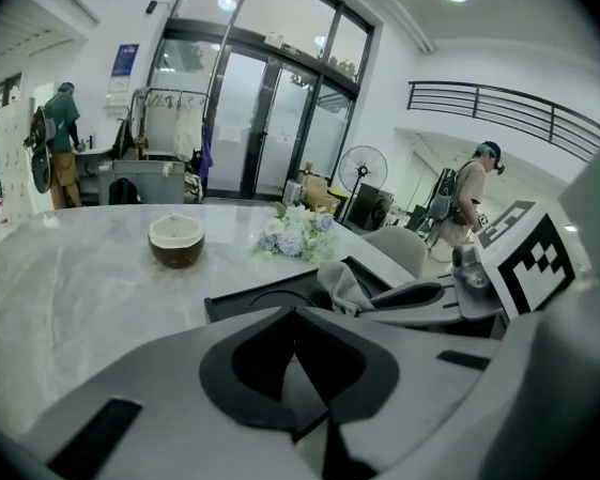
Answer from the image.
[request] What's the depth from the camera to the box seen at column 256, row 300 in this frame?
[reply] ~17.0 cm.
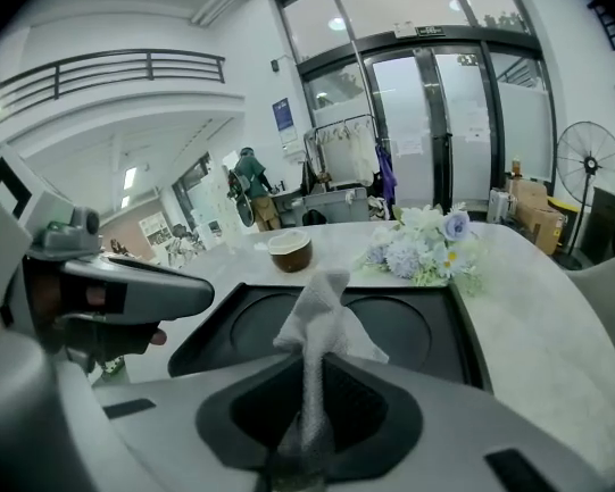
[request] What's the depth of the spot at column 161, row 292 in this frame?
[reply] ~8.7 cm.
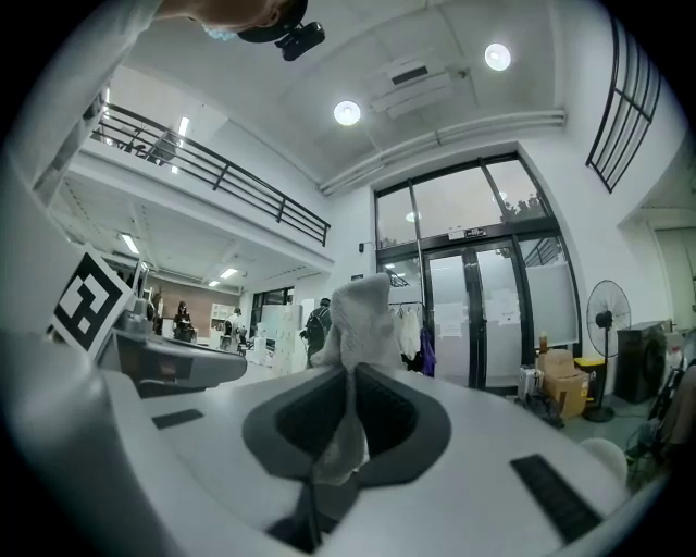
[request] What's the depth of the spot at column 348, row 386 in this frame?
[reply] ~10.0 cm.
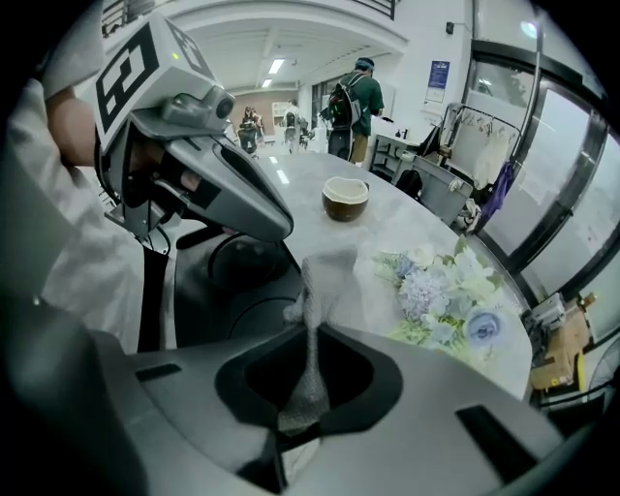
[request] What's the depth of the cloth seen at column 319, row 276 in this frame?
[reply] ~11.5 cm.
